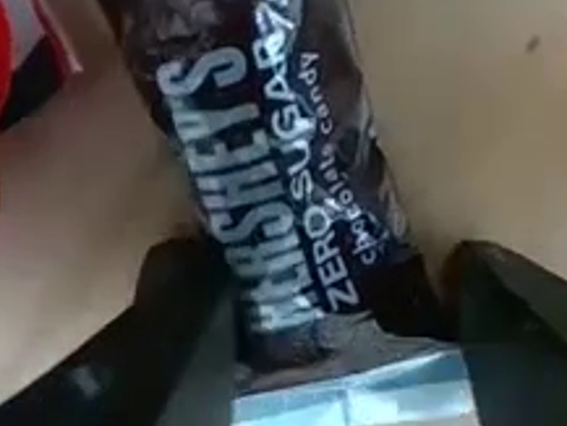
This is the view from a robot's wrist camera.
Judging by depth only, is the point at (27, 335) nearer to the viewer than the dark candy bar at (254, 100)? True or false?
False.

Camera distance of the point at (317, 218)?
It's about 3.6 inches away.

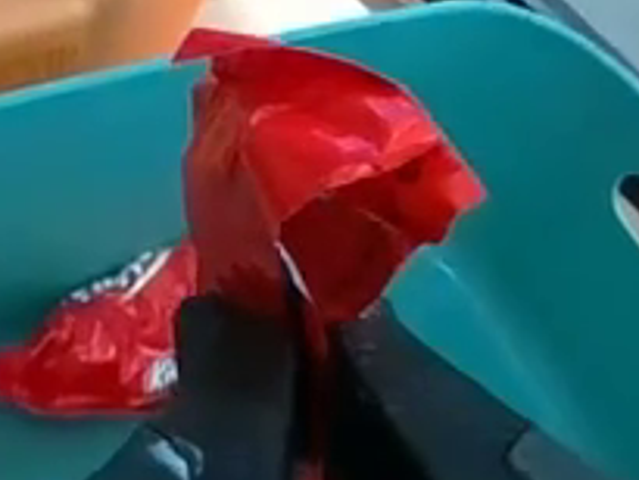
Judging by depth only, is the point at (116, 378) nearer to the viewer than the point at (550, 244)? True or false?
True.

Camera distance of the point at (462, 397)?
It's about 3.3 inches away.

